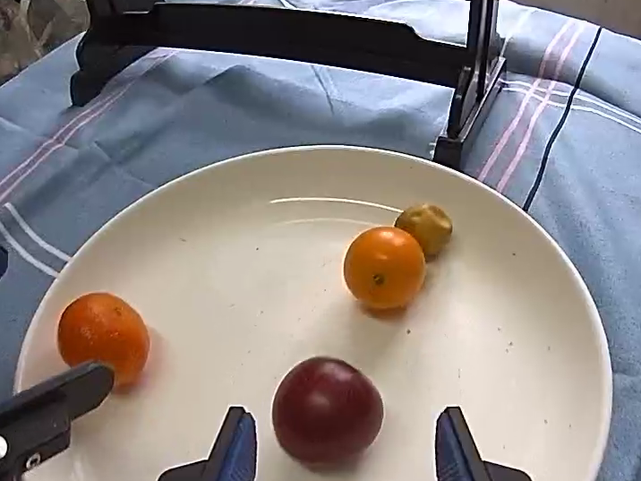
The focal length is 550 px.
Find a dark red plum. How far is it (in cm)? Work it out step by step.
Position in the image: (329, 414)
Opposite edges: (282, 379), (367, 448)
Span in pixels = sqrt((367 - 282)^2 + (448 - 379)^2) = 109 px
Actual span: about 4.0 cm
Depth = focal length * actual span / span in pixels = 550 * 4.0 / 109 = 20.2 cm
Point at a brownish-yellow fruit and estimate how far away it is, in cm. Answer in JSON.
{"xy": [428, 227], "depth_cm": 26.5}
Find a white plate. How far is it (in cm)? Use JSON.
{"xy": [533, 300], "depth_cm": 24.7}
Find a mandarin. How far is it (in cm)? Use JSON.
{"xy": [103, 339], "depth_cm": 21.5}
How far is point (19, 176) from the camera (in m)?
0.361
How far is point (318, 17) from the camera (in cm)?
37.1
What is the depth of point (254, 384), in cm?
23.7
